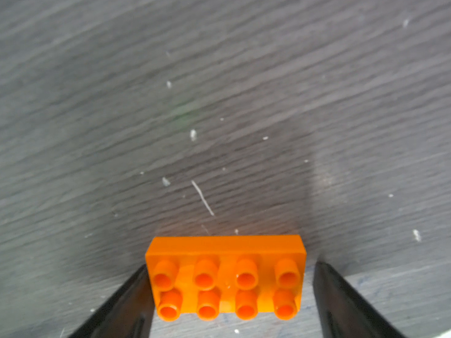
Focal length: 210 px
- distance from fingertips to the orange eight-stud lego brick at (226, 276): 1.7 cm
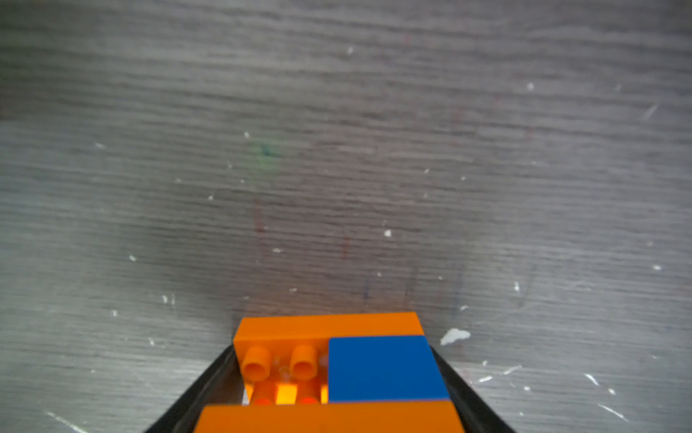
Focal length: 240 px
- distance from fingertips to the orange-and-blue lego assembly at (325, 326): 2.0 cm
